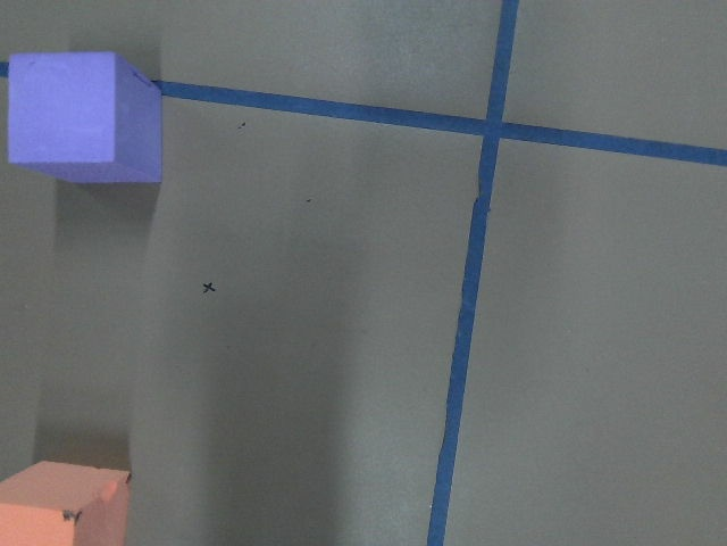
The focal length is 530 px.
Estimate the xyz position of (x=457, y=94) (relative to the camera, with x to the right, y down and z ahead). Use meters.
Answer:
(0.058, -0.111, 0.331)

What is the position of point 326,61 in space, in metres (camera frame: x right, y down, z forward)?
(-0.024, -0.133, 0.335)

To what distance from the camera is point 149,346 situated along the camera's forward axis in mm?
338

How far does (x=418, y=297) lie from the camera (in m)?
0.331

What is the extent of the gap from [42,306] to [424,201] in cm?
25.6

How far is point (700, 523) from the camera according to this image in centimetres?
32.3

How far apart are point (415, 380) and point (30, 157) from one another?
0.253 m

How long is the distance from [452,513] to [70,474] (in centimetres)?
23.8

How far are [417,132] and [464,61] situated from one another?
0.174ft

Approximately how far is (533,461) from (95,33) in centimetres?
39.2

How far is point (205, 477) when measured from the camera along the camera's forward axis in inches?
13.20

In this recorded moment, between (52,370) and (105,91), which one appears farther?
(52,370)

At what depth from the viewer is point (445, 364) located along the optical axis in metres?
0.330

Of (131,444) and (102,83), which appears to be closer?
(102,83)

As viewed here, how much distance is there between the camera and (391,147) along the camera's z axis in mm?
333

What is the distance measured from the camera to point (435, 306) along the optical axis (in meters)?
0.331

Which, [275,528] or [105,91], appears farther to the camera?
[275,528]

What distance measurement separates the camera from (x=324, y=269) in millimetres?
334

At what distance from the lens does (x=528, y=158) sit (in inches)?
12.97

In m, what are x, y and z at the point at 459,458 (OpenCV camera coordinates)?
(0.059, 0.118, 0.329)

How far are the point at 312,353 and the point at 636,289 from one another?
0.676ft
